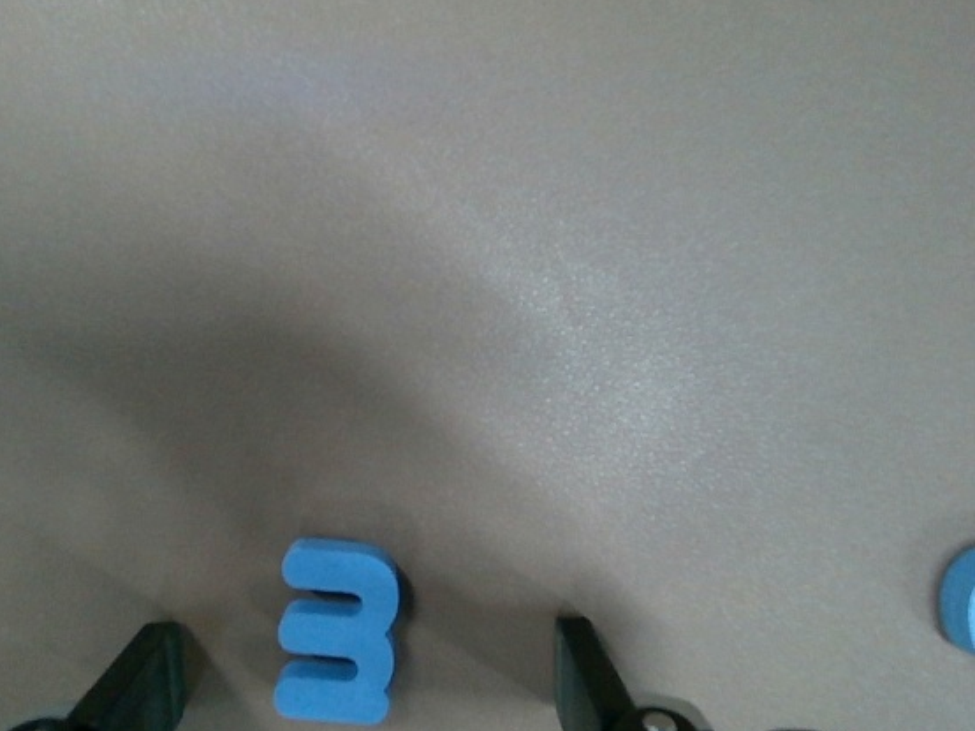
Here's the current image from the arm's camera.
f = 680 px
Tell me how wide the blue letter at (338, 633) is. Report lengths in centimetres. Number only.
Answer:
2.4
